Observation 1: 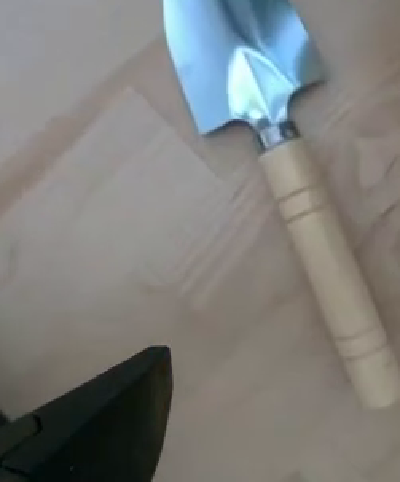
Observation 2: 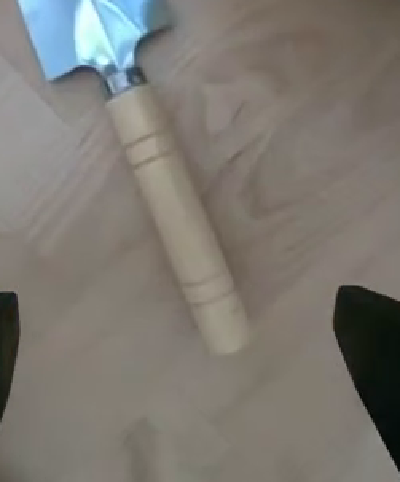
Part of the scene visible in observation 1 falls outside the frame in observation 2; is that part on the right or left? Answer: left
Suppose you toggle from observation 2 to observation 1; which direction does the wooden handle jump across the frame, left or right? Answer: right
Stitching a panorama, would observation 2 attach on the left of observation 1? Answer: no
